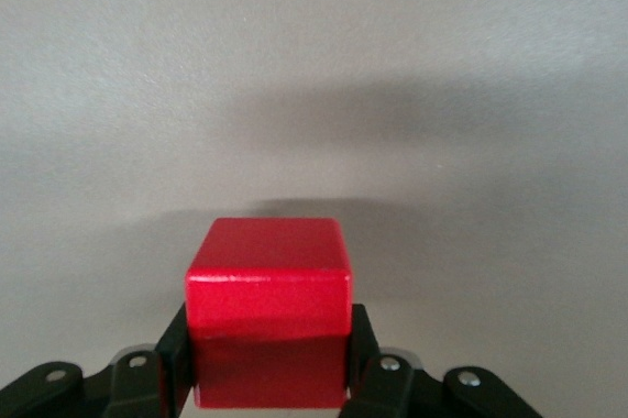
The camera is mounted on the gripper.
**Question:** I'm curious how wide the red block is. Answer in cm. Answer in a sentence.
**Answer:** I'd say 5.2 cm.

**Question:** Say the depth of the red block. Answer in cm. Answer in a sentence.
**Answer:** It's roughly 13.2 cm from the lens.

